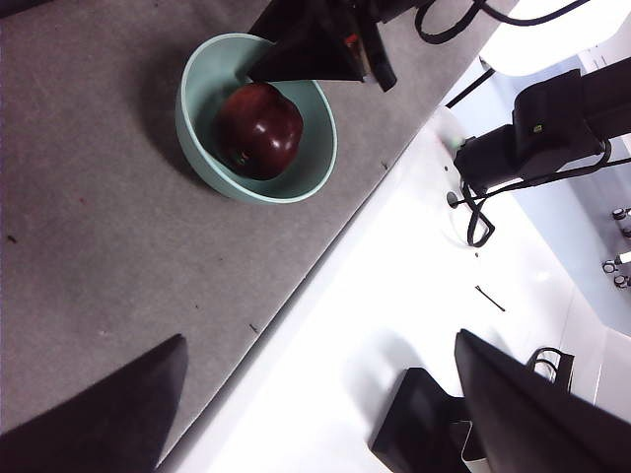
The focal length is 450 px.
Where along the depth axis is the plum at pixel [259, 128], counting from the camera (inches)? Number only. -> 12.0
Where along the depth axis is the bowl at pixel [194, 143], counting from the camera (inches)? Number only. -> 10.6
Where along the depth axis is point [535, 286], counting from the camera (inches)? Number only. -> 23.1
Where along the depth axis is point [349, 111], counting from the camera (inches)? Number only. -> 17.3
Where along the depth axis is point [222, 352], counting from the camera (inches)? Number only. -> 12.1
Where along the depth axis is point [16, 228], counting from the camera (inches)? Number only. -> 9.9
